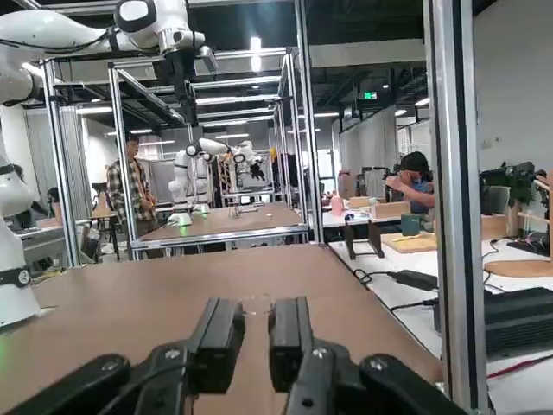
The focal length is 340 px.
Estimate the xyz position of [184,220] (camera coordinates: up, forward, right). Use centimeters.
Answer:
(-8.0, 298.4, -84.5)

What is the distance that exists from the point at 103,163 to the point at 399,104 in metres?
5.83

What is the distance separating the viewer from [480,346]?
42.6 centimetres

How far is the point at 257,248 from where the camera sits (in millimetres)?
1642

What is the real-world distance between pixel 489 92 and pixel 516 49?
2.038 feet

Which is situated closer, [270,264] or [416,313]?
[416,313]

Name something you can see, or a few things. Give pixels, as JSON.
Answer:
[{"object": "thin clear glass tube", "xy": [257, 303]}]

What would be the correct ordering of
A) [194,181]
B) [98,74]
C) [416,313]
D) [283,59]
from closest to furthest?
[416,313], [283,59], [194,181], [98,74]

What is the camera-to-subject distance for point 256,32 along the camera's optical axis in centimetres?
473.7

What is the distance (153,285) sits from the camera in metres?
1.17

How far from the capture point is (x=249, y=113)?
4.73m

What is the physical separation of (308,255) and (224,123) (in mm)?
4012

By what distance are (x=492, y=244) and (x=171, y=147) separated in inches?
230.01

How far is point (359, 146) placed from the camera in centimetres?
672.3

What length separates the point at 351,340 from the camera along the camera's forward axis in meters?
0.65

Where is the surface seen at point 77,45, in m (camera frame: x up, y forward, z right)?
(0.450, 0.900, -0.549)

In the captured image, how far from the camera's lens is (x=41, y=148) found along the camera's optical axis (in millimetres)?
5039

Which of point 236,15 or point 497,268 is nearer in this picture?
point 497,268
